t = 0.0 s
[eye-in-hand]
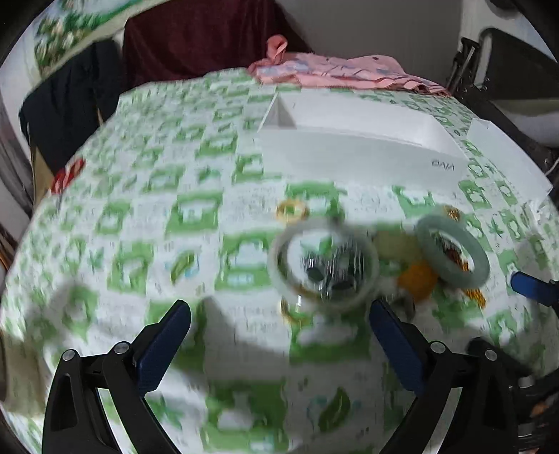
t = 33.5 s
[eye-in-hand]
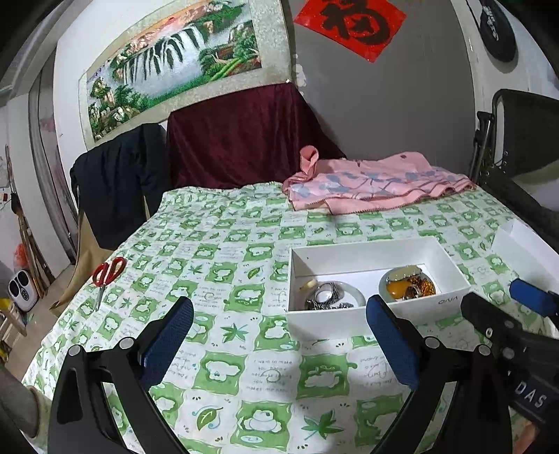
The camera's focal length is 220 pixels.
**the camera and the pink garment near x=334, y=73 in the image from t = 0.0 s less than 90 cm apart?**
yes

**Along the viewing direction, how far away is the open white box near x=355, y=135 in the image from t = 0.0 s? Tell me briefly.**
It's about 14.8 cm away.

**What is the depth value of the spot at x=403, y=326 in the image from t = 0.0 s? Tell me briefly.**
It's about 7.6 cm away.

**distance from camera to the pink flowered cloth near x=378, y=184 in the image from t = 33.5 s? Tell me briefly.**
Maybe 44.6 cm.

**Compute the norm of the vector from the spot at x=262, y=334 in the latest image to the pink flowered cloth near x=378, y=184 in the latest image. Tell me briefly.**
About 40.7 cm.

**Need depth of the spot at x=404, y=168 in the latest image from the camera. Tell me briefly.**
58.9 cm from the camera.

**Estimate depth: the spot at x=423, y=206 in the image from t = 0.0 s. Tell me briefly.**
16.1 cm or so.

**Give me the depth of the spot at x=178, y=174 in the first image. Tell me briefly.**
It's roughly 19.7 cm from the lens.

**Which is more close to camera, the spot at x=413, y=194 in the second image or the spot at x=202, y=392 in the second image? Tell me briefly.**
The spot at x=202, y=392 in the second image.

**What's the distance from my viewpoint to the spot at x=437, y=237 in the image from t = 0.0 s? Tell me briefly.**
Roughly 14.1 cm.

